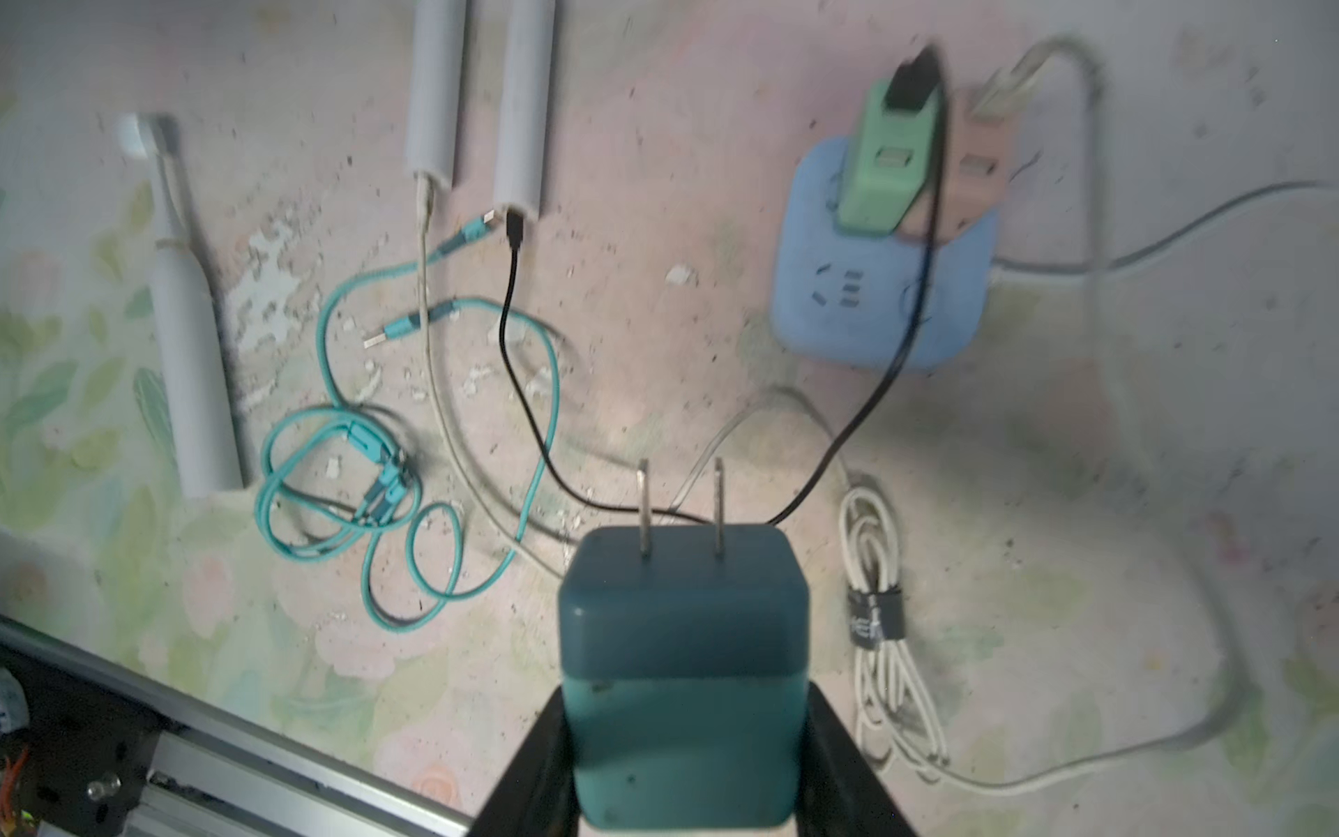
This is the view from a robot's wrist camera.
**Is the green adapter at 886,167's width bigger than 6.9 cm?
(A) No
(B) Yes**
A

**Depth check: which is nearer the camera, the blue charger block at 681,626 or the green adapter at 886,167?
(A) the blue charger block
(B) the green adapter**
A

